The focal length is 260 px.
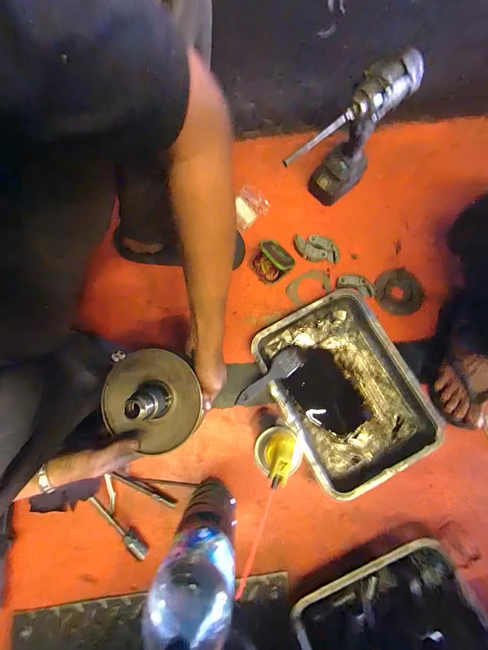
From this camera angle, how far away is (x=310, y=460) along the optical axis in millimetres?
478

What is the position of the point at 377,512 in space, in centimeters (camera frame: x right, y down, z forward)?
(24.9, 35.0, 48.0)

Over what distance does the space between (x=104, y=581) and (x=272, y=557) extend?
31.0cm

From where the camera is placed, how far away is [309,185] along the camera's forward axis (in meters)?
0.612

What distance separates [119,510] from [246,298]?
18.93 inches

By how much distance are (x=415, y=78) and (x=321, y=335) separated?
0.457m

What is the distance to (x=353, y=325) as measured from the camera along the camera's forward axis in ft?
1.813

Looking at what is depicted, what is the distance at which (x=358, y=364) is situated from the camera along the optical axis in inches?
21.41

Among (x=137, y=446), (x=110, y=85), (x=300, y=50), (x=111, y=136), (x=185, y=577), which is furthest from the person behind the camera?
(x=300, y=50)

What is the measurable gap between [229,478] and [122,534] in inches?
8.26

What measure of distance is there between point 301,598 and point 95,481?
407 millimetres

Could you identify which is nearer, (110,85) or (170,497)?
(110,85)

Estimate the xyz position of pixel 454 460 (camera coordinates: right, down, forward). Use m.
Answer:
(0.415, 0.266, 0.508)

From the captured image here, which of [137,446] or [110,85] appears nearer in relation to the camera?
[110,85]

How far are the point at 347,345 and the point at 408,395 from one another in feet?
0.501

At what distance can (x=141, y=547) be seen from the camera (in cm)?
46.3

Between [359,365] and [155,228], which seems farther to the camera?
[359,365]

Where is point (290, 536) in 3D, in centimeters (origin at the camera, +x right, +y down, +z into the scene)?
(8.6, 39.0, 47.5)

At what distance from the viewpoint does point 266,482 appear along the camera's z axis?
500 mm

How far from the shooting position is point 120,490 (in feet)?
1.597

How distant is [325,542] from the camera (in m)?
0.456

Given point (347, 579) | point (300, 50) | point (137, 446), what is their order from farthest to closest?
1. point (300, 50)
2. point (347, 579)
3. point (137, 446)

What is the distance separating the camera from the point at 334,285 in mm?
579
